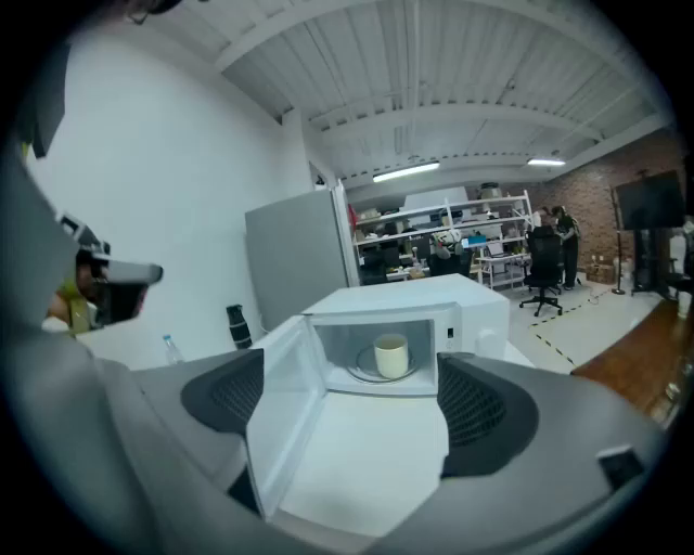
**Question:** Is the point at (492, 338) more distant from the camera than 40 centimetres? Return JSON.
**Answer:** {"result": false}

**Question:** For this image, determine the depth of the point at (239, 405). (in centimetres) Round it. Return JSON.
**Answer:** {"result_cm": 5}

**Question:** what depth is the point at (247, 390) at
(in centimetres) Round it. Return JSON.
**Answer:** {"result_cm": 6}

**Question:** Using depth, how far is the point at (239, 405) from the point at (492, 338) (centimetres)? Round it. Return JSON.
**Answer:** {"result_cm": 35}

